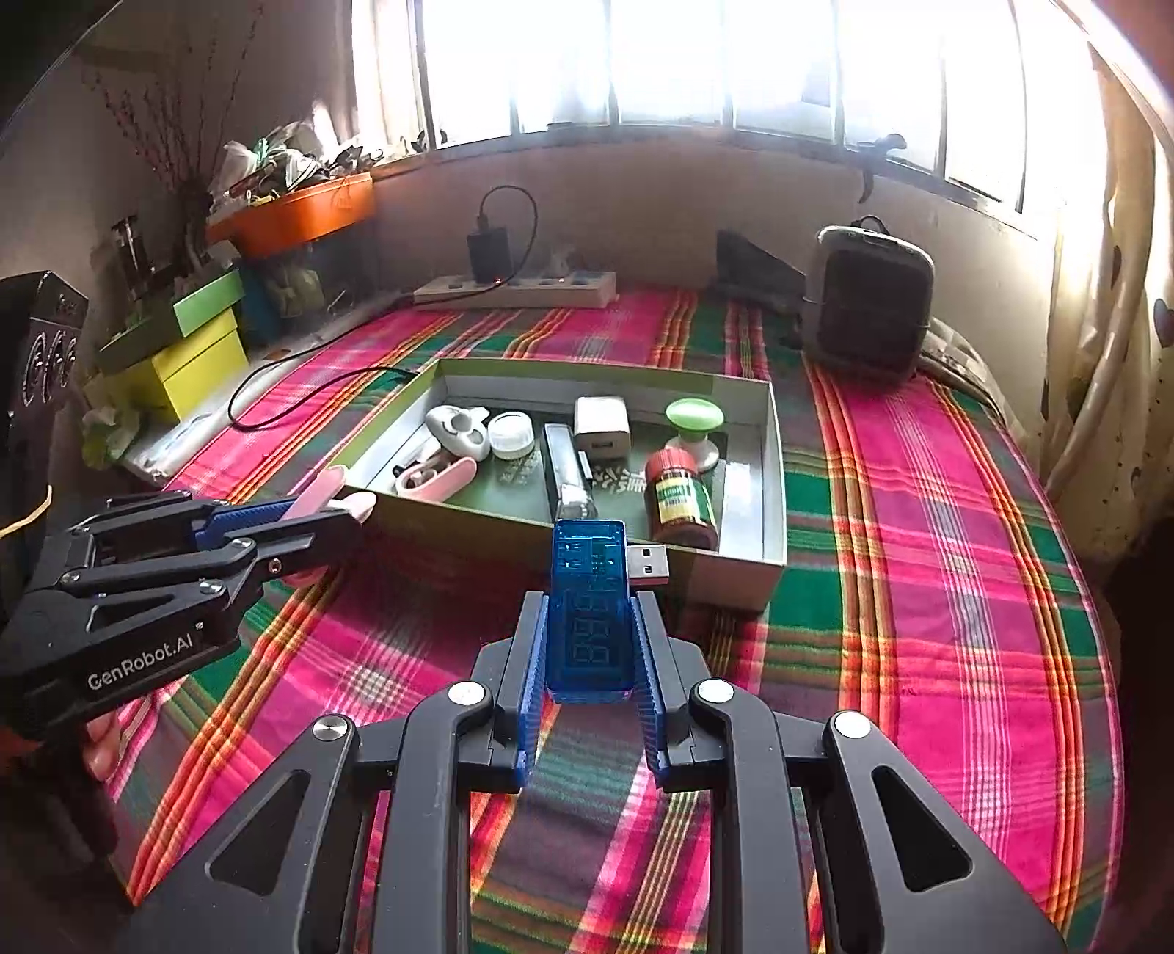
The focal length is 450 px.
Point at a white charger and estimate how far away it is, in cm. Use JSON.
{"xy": [601, 433], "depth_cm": 25.9}
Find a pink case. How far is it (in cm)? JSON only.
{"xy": [330, 489], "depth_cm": 15.0}
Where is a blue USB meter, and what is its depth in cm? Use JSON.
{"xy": [589, 608], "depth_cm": 11.8}
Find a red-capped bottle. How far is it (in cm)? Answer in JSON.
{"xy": [680, 506], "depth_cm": 19.4}
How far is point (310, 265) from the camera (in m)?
0.496
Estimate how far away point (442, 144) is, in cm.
50.0
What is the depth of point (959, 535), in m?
0.207
